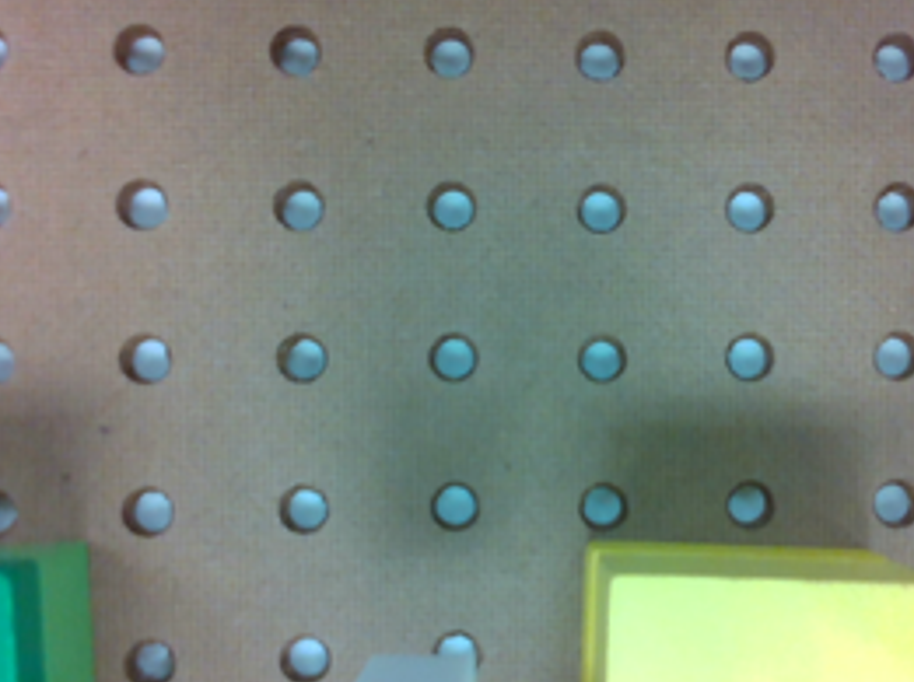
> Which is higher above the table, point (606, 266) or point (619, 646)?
Point (619, 646)
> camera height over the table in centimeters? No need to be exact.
18 centimetres
